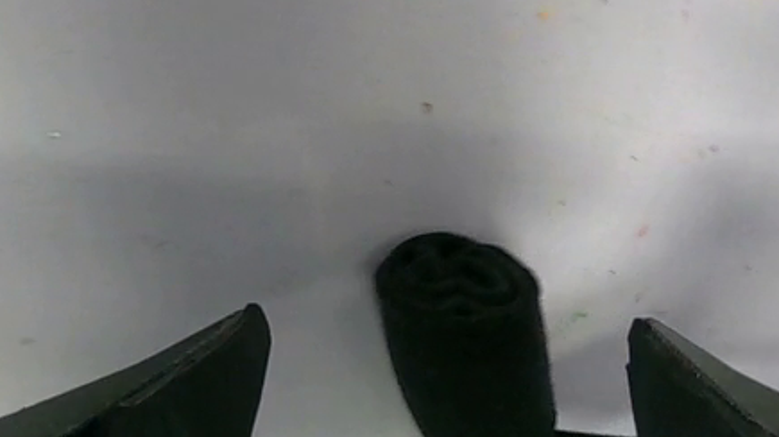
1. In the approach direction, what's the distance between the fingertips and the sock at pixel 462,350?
1.9 cm
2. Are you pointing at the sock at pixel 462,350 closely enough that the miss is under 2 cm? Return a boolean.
False
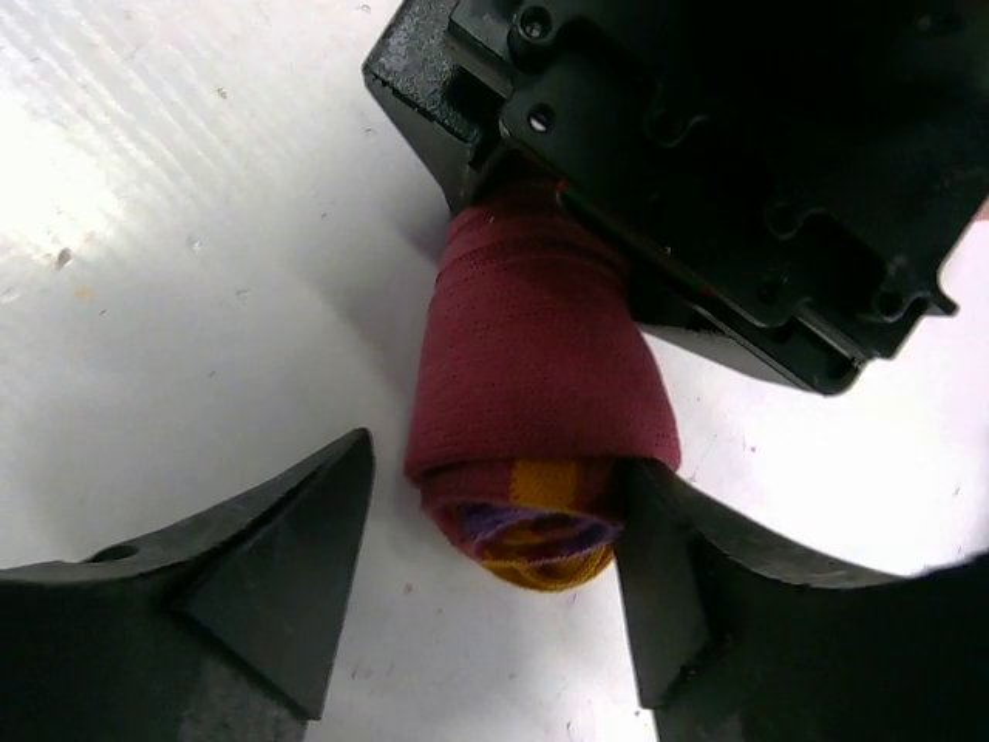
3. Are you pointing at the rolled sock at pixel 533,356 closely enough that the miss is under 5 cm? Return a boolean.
True
